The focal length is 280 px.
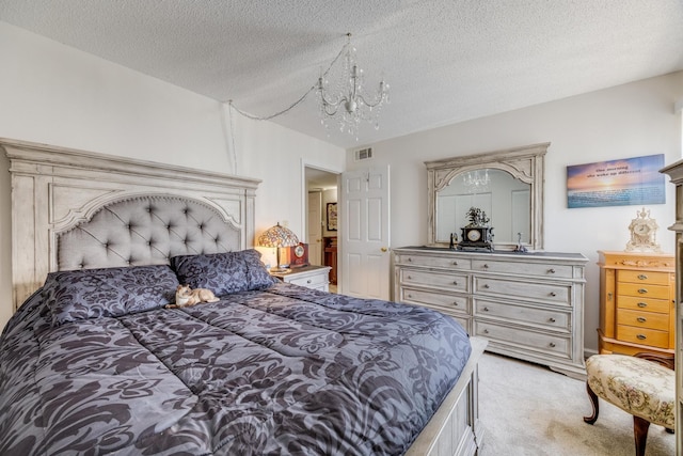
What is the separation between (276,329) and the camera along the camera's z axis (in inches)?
49.6

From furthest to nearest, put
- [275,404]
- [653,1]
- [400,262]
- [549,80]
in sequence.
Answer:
[400,262], [549,80], [653,1], [275,404]

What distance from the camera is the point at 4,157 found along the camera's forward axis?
172cm

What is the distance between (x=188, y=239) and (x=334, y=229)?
4.16 metres

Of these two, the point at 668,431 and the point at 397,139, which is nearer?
the point at 668,431

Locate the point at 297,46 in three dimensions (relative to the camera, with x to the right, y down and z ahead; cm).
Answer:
(-31, -126, 194)

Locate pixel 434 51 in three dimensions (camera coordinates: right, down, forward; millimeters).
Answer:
(668, -1260, 2004)

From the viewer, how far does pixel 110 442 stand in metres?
0.59

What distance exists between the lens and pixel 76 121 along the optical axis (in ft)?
6.51

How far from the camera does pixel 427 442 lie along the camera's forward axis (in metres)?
0.89

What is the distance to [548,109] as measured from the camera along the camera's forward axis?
2.82 m

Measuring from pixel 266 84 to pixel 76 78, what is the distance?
51.9 inches

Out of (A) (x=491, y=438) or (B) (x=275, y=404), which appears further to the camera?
(A) (x=491, y=438)

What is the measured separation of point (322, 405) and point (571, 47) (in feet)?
8.81

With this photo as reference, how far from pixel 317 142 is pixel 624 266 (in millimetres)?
3413

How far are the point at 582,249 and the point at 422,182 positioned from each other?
1789mm

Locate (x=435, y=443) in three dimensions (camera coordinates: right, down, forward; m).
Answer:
(0.34, 0.77, 1.00)

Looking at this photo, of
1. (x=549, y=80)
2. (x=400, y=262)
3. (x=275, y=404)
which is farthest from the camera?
(x=400, y=262)

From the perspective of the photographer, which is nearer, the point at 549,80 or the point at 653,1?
the point at 653,1

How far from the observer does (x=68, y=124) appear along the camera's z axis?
6.42 ft

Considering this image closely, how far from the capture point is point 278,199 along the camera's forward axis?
3.35m

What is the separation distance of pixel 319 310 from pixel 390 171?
273cm

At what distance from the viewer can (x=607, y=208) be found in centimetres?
256
